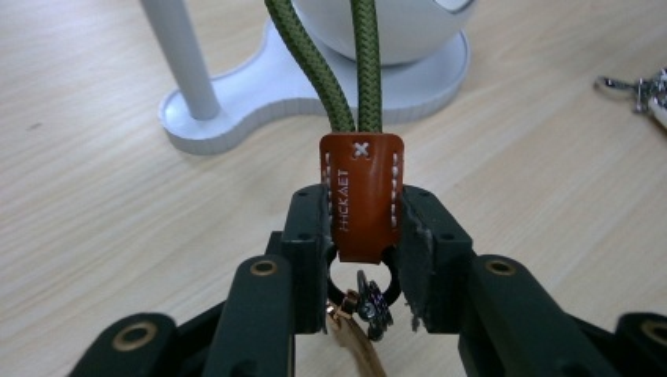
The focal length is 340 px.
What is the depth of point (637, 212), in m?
0.217
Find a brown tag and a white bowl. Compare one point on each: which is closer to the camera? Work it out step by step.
Brown tag: pixel (359, 156), depth ≈ 9.7 cm
White bowl: pixel (420, 24), depth ≈ 20.1 cm
Compare the depths: 9.7 < 20.1
Closer: brown tag
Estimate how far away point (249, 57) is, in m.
0.278
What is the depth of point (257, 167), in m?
0.219
